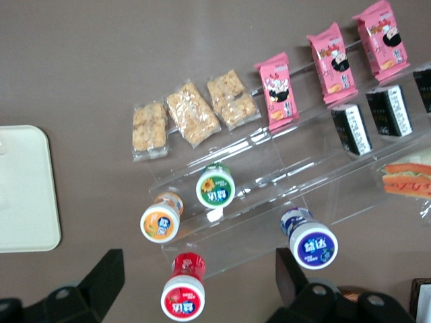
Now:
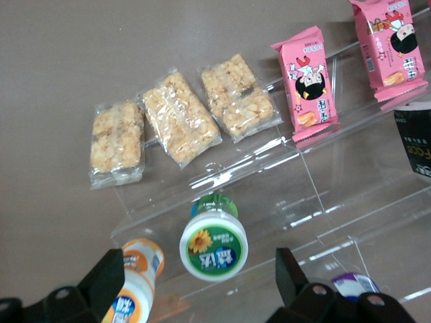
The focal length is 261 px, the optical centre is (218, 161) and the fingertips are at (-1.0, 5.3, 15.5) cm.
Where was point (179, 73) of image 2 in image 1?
[192, 82]
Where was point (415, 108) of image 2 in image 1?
[340, 108]
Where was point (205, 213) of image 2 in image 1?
[210, 170]
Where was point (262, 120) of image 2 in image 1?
[247, 115]
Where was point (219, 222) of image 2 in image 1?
[218, 174]
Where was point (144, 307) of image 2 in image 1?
[175, 225]
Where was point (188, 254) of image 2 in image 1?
[201, 192]
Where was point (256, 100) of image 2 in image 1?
[243, 102]
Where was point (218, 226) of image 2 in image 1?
[218, 176]
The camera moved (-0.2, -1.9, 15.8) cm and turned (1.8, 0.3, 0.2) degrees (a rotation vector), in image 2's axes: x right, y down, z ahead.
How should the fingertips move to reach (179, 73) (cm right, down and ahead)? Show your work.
In image 1: (192, 82)
Lens distortion: small
Corrected for the turn = (192, 82) rotated by (-1.8, -0.3, -0.2) degrees = (191, 91)
Disparity in y = 91 - 73 = 18 px
Pixels from centre = 91 - 161 = -70 px
Depth = (focal length * move down - pixels from centre * move ahead) / disparity = (261 * (-1.9) - (-70) * 15.8) / 18 = (-495.9 - (-1106)) / 18 = 610.1 / 18 = 33.9 cm
Right of the camera ≈ -5.1 cm
Down from the camera ≈ -11.6 cm
Offset = (right, down, depth) - fingertips = (-5.1, -11.6, 33.9) - (-1.0, 5.3, 15.5) = (-4.1, -16.9, 18.4) cm
Between the fingers? no
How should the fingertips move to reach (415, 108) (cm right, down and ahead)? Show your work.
In image 1: (340, 108)
Lens distortion: small
Corrected for the turn = (340, 108) rotated by (-1.8, -0.3, -0.2) degrees = (337, 116)
Disparity in x = 337 - 415 = -78 px
Pixels from centre = 337 - 218 = 119 px
Depth = (focal length * move right - pixels from centre * move ahead) / disparity = (261 * (-0.2) - 119 * 15.8) / (-78) = (-52.2 - 1880.2) / (-78) = -1932.4 / (-78) = 24.8 cm
Right of the camera ≈ 19.1 cm
Down from the camera ≈ -5.2 cm
Offset = (right, down, depth) - fingertips = (19.1, -5.2, 24.8) - (-1.0, 5.3, 15.5) = (20.1, -10.5, 9.3) cm
Between the fingers? no
